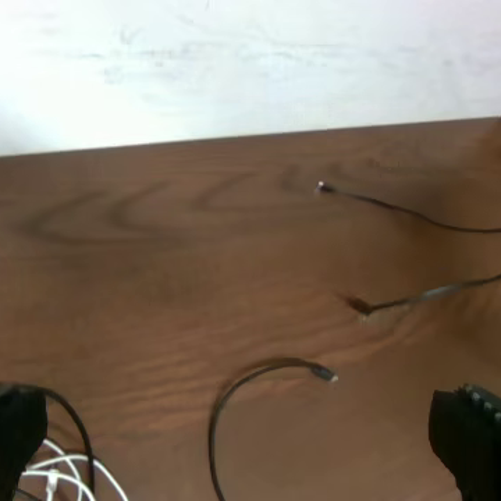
Is the wooden side board located at x=103, y=273 left or right of the gripper, and by how much (meters)?
0.152 meters to the left.
i need the depth for the wooden side board located at x=103, y=273
Answer in meters.
Roughly 0.496 meters.
